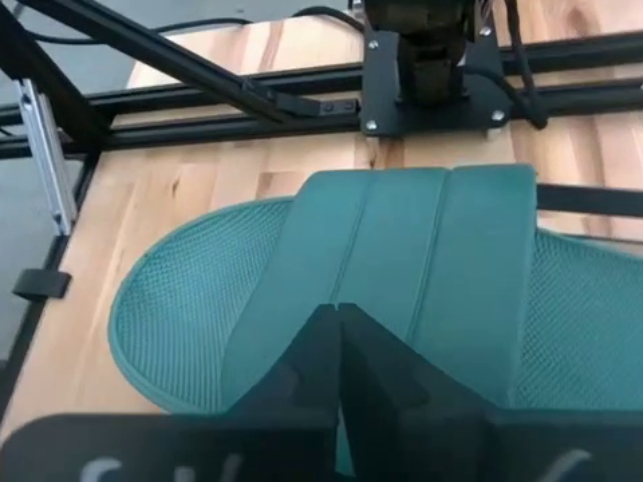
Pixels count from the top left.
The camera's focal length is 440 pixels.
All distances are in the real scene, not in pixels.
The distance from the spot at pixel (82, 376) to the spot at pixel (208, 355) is 292 mm.
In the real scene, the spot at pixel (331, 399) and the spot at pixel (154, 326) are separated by 96 mm, point to point.
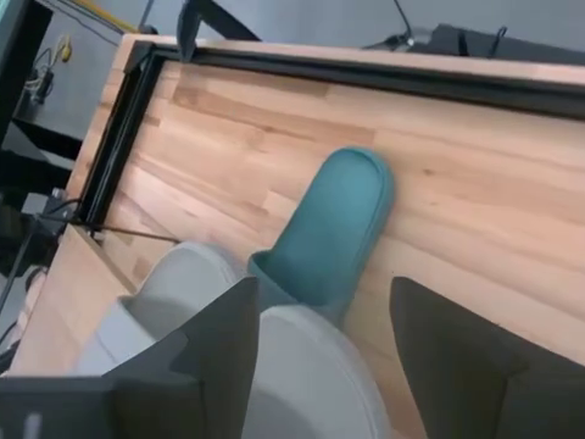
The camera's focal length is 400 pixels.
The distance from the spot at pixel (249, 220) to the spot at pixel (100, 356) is 256 mm.
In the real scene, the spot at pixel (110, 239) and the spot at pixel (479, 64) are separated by 579 mm, point to point.
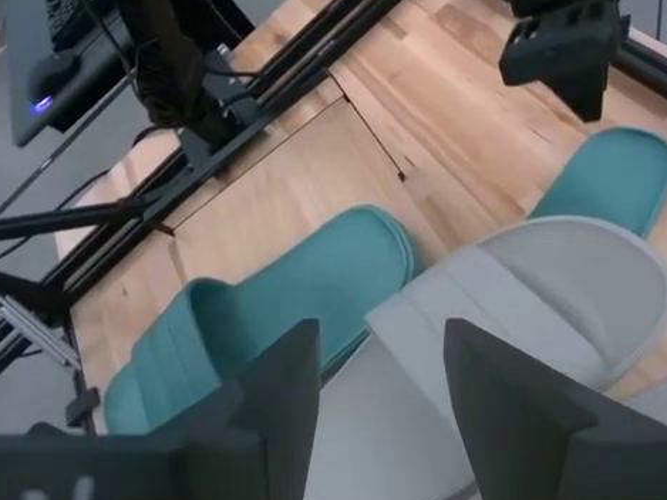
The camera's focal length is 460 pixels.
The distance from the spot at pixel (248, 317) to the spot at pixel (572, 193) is 293 mm.
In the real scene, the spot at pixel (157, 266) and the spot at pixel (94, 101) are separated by 407 mm, point to point.
